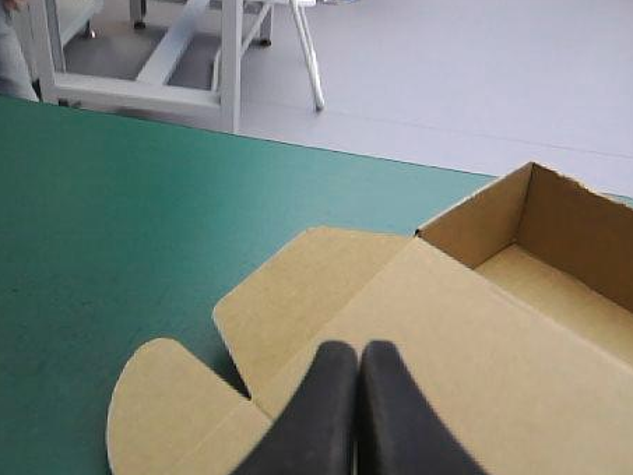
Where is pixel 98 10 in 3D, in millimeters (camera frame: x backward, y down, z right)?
(-2461, -803, -768)

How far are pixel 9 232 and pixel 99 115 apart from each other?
23.0 centimetres

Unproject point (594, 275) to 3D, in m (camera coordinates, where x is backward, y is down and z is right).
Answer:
(-0.660, 0.037, 0.269)

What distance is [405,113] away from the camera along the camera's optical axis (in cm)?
231.8

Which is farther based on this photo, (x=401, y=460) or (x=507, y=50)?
(x=507, y=50)

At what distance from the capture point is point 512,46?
2909 mm

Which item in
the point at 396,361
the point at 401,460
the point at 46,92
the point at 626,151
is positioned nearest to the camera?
the point at 401,460

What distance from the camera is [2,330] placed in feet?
1.837

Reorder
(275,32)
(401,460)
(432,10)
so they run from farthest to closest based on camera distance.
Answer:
1. (432,10)
2. (275,32)
3. (401,460)

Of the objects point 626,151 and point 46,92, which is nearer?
point 46,92

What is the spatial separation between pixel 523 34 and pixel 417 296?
2.845m

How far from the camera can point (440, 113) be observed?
2.350m

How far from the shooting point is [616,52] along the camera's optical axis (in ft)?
9.871

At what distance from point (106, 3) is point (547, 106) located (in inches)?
66.57

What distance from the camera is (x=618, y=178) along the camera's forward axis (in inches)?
84.85

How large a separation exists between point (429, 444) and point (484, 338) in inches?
15.87

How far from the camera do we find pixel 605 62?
2904 millimetres

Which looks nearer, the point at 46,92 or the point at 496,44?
the point at 46,92

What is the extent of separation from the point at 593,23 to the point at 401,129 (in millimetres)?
1650

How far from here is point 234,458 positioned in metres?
0.485

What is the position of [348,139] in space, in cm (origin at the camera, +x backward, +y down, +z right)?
(-214.0, -30.8, 10.0)

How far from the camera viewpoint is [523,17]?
3203 millimetres

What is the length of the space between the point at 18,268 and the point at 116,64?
1.780 m
